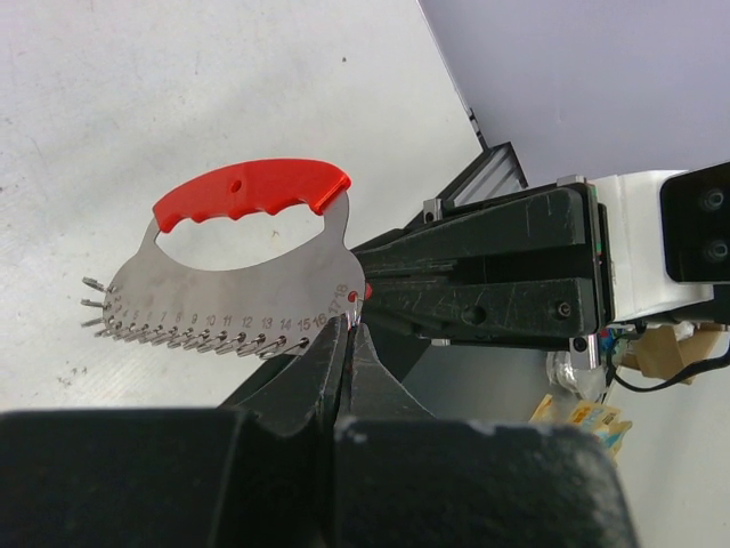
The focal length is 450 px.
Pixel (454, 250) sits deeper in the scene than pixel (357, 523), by 16.3 cm.
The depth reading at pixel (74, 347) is 38.9 cm.
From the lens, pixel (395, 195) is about 63.3 cm away.
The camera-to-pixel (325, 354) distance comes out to 10.9 cm.
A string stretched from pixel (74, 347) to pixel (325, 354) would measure 37.4 cm.
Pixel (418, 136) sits 66.4 cm from the camera.
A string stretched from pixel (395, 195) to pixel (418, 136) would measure 10.6 cm.
